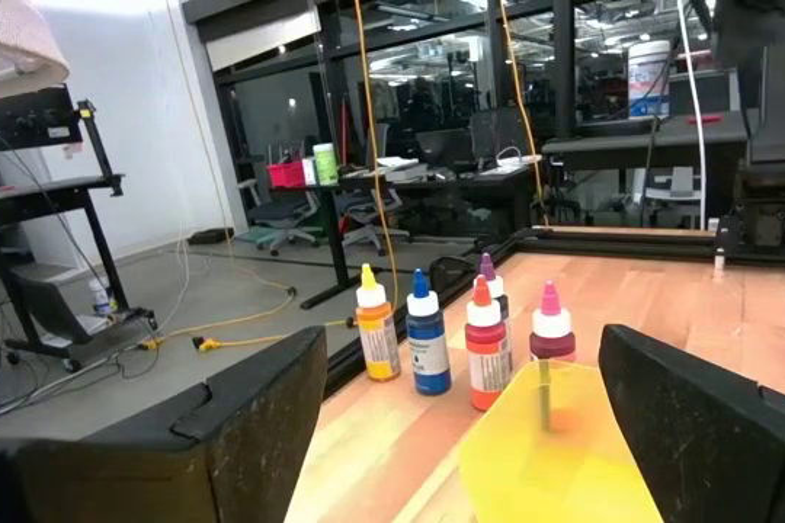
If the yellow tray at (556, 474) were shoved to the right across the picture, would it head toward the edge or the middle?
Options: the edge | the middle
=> the edge
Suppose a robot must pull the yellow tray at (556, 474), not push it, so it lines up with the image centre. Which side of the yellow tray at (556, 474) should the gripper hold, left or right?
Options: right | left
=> left
